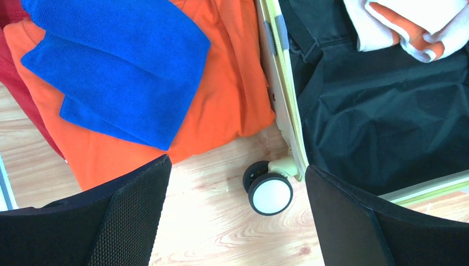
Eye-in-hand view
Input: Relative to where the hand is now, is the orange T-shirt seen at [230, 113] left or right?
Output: Left.
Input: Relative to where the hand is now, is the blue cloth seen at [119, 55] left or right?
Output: Left.
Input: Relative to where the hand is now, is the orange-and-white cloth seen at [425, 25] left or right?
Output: Right.
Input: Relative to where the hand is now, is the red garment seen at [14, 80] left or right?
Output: Left.
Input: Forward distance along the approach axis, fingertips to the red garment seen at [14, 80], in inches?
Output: 5.3 inches.
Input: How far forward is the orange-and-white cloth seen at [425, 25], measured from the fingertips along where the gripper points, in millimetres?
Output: 218 millimetres.
